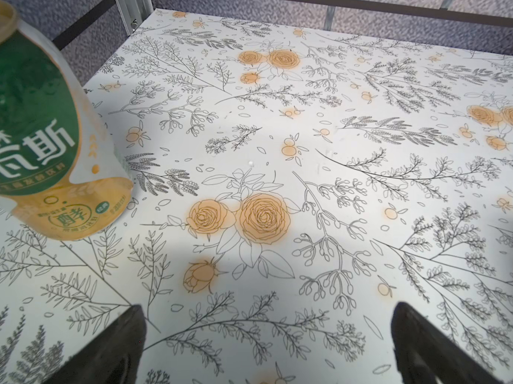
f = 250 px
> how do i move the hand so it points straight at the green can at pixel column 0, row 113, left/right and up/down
The move is 0.101 meters to the left and 0.064 meters up.
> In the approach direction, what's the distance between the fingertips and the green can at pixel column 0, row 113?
Roughly 0.033 meters.
